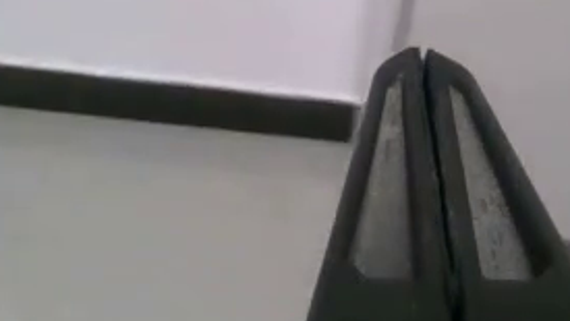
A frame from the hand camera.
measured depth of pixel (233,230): 0.74 meters
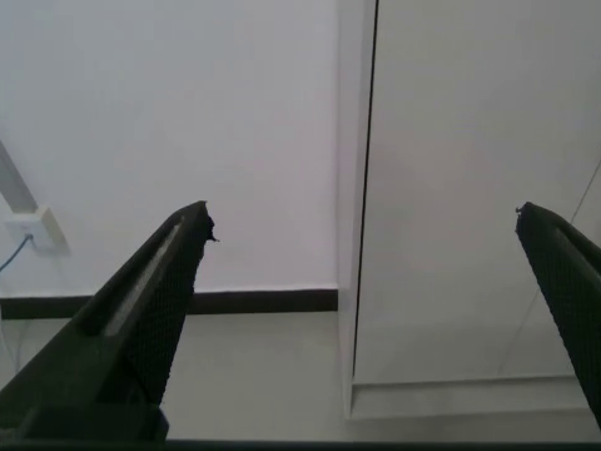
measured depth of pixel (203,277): 0.76 meters
